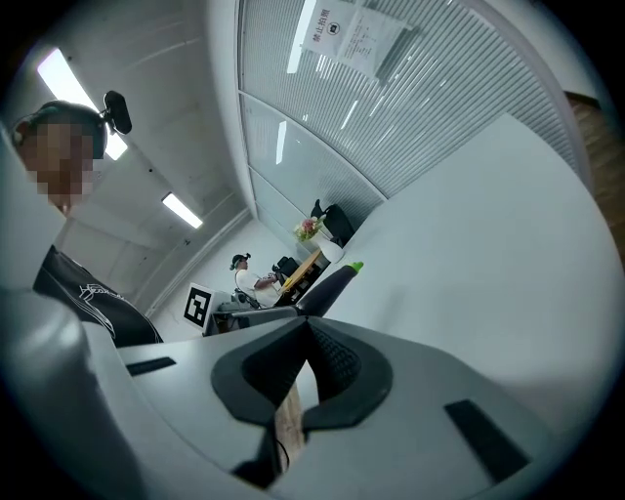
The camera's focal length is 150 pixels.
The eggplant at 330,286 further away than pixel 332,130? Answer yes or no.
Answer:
no
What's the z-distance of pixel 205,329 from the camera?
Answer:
0.175 meters
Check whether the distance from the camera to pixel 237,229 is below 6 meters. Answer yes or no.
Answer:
yes
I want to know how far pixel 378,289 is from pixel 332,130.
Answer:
1.035 meters
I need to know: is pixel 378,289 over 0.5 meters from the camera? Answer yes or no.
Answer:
no
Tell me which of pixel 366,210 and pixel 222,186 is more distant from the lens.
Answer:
pixel 222,186
